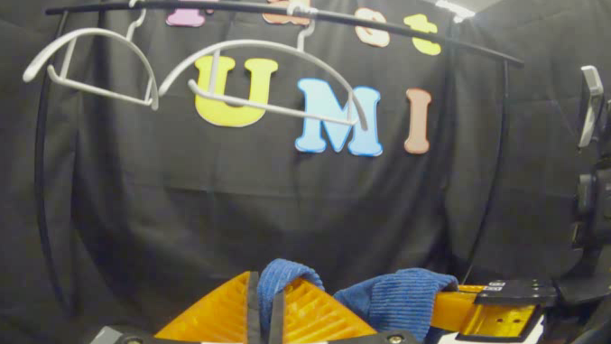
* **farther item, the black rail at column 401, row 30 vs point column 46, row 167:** Point column 46, row 167.
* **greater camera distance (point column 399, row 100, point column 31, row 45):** Point column 399, row 100.
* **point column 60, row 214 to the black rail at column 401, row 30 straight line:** 120.3 centimetres.
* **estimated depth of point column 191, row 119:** 92.7 centimetres.
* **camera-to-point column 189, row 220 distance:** 91.1 centimetres.
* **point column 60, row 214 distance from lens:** 76.1 centimetres.
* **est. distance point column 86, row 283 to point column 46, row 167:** 56.7 centimetres.
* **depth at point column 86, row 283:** 84.8 centimetres.
